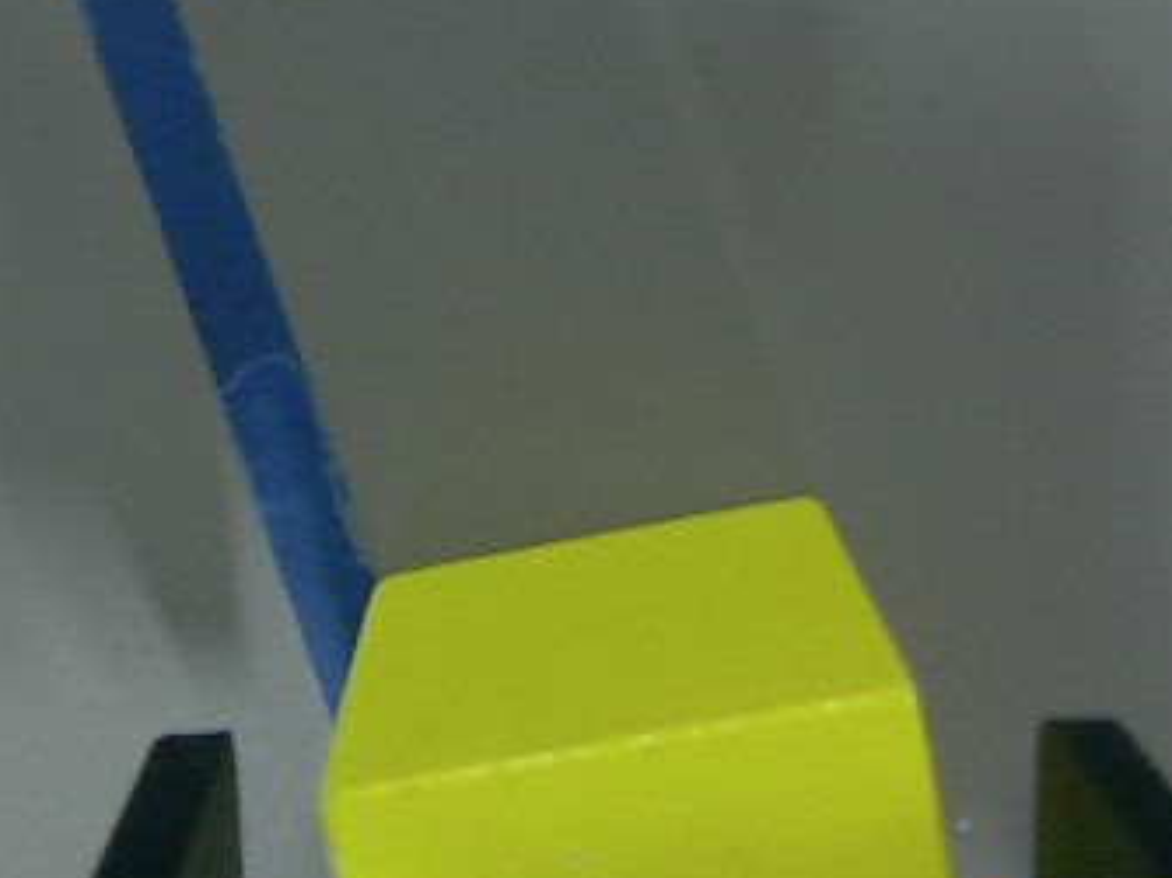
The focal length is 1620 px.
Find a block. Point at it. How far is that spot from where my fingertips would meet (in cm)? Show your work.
Where the fingertips would meet: pixel (632, 791), depth ≈ 16.0 cm
Block: pixel (631, 806), depth ≈ 13.2 cm
Ahead = object depth − fingertip depth = 13.2 − 16.0 = -2.8 cm
Right of the fingertips ≈ -0.2 cm
Down from the fingertips ≈ -0.9 cm
Total distance = √(ahead² + right² + down²) = √((-2.8)² + (-0.2)² + (-0.9)²) = 2.9 cm
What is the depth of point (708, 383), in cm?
17.7
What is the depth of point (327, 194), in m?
0.17
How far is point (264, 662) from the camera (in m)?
0.18
